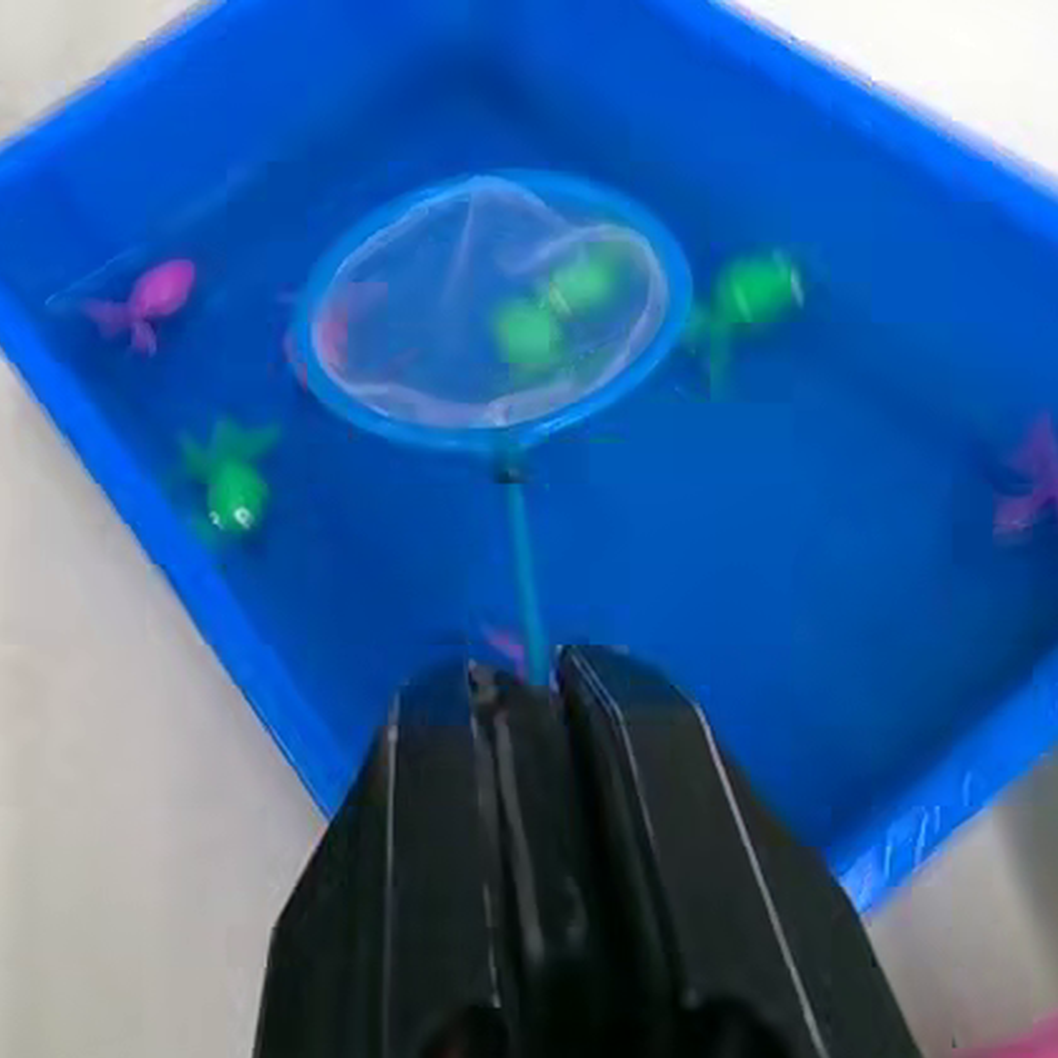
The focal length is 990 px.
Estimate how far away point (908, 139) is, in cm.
21.4
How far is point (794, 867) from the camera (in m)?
0.063
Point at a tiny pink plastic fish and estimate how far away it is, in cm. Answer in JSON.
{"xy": [162, 288], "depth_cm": 29.0}
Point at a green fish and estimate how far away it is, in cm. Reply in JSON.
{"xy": [220, 464], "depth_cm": 27.3}
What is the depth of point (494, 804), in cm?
6.7
